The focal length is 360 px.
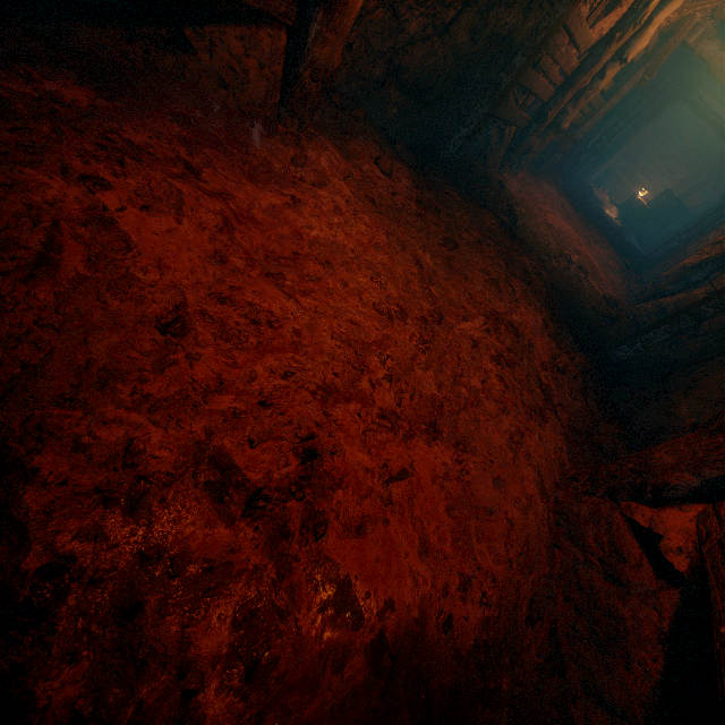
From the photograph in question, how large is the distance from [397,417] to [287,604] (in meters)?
1.24

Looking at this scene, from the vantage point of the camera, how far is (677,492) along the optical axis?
227cm

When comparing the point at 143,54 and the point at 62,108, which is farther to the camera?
the point at 143,54

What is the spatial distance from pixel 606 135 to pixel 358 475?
1543cm

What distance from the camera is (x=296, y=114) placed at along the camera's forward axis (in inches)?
128

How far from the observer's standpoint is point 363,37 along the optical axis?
4012 millimetres

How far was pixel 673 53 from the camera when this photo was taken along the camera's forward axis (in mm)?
10750

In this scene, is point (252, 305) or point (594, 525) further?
point (594, 525)

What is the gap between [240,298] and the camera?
222cm

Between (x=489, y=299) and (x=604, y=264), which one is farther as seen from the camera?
(x=604, y=264)

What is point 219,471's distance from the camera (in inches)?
60.2

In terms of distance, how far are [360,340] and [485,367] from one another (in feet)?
4.57

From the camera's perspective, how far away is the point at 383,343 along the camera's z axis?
2668 mm

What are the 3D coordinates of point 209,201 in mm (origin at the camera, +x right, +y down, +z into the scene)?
(-1030, -1084, 2434)

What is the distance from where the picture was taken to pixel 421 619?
172cm

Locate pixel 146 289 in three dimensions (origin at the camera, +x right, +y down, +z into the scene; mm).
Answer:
(-1121, -380, 1883)

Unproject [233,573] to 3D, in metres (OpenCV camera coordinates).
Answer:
(-0.49, 0.80, 1.37)

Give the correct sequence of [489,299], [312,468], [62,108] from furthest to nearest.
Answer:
1. [489,299]
2. [62,108]
3. [312,468]

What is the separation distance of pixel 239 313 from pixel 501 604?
2.26 m

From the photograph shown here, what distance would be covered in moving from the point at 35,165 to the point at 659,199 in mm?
21270

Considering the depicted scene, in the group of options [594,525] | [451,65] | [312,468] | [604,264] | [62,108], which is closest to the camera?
[312,468]

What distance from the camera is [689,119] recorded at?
16.5 metres

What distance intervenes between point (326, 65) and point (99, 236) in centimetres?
238
